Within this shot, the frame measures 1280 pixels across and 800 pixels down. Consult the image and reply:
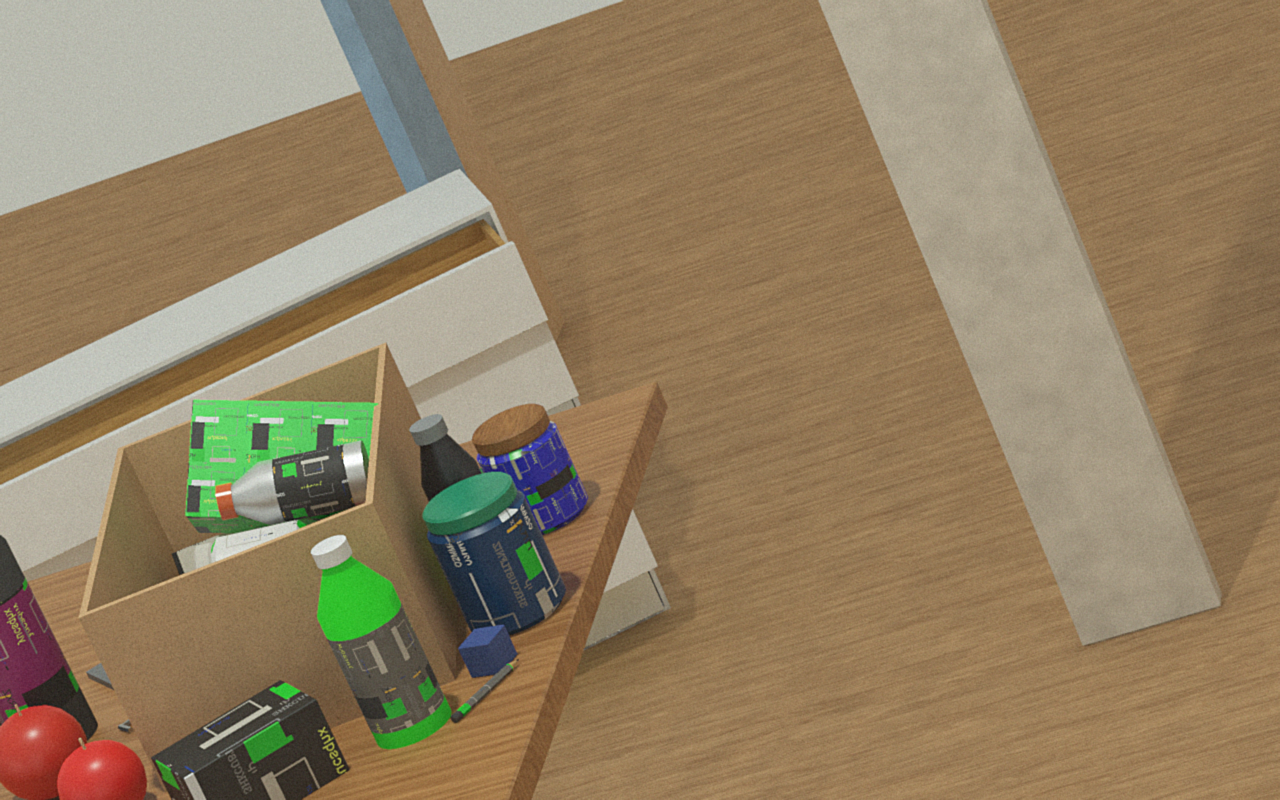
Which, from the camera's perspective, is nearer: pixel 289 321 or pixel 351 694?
pixel 351 694

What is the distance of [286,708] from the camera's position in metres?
3.633

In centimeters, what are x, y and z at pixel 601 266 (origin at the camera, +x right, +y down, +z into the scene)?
(-6.0, -20.7, 708.4)

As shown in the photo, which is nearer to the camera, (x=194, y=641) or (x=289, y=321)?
(x=194, y=641)

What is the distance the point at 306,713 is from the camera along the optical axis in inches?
142.72

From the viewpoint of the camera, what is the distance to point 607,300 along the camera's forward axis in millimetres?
6928

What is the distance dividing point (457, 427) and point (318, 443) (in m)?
1.619

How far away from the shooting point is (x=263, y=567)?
3.691 metres

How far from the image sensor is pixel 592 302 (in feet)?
22.792

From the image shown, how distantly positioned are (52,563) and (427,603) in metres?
1.765

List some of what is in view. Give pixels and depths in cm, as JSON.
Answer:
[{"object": "jar", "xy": [533, 463], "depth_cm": 391.6}, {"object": "block", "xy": [487, 651], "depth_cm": 369.8}]

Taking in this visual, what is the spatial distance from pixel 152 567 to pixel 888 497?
1.964 metres

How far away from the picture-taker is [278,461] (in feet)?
12.569

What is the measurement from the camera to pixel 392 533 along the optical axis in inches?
145.97

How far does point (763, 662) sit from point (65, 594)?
139.6cm

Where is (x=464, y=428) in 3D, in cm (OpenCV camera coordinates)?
(-21.2, 3.4, 550.2)

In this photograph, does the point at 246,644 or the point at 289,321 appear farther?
the point at 289,321

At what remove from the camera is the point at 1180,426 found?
5641 millimetres
